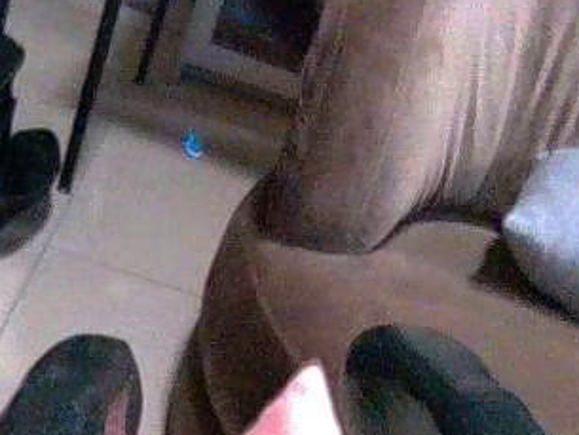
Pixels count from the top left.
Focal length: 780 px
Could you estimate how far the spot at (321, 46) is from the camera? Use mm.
Approximately 763 mm.

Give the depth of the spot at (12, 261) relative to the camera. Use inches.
Approximately 45.0 in.

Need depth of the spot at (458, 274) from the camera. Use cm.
Approximately 83.9 cm.

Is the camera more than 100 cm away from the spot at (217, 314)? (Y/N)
N.

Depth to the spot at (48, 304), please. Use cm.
Approximately 109.6 cm.

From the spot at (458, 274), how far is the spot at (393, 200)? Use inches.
Approximately 4.3 in.

